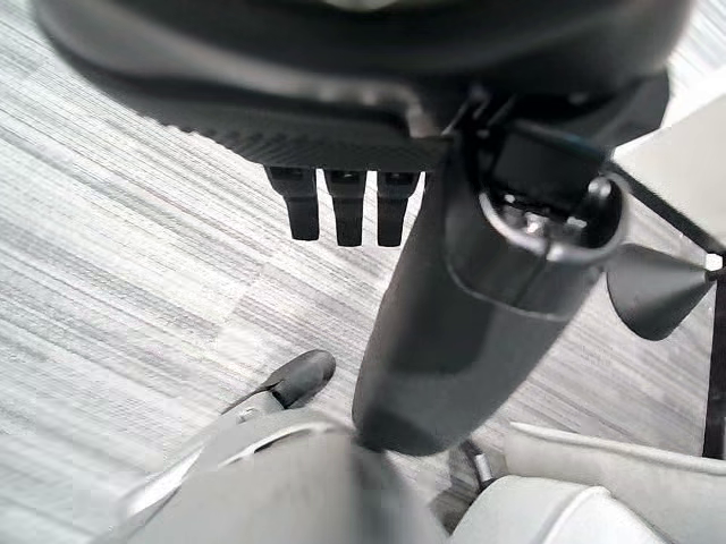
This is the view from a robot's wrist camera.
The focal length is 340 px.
- Pixel column 163, row 304: more than 100 centimeters from the lens or not?
- no
- How much extra depth does pixel column 366, row 258 have over pixel column 193, row 357?
- My estimate is 11.1 centimeters.
- Find the distance between pixel column 229, row 201 and the camera.
- That's 59.0 centimeters.
- What distance is pixel column 117, row 269 from the camera at?
- Approximately 52.5 centimeters.
- Camera distance of pixel column 399, row 362?
- Maybe 7.5 centimeters.
